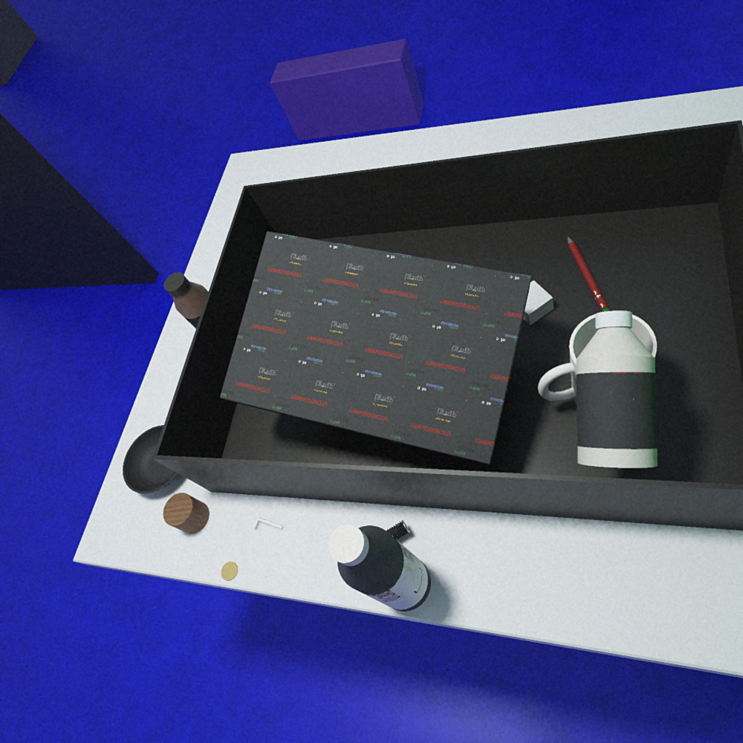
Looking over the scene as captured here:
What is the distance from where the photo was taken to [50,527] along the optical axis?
5.130ft

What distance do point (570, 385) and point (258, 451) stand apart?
0.384m

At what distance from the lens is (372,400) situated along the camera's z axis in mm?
607

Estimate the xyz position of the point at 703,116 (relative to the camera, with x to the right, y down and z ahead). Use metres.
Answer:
(0.440, -0.339, 0.788)

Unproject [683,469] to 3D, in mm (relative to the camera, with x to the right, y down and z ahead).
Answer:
(308, 97, 587)

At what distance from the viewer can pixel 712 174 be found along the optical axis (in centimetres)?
68.2

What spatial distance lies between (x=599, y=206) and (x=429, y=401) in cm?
36.6

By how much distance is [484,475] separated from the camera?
0.525 meters

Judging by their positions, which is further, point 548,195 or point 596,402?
point 548,195

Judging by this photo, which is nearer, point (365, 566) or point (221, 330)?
point (365, 566)

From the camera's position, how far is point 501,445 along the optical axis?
65.6cm

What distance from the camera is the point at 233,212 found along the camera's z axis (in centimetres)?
99.3

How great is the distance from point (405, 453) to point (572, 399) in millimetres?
196

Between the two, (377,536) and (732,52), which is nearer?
(377,536)

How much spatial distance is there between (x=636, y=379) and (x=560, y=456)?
0.165 metres

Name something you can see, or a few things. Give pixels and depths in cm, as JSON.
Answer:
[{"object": "pen", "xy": [588, 276], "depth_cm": 71.3}, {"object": "cylinder", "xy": [186, 513], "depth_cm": 69.8}]

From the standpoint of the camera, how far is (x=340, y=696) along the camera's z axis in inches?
45.29

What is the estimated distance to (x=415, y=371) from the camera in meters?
0.603
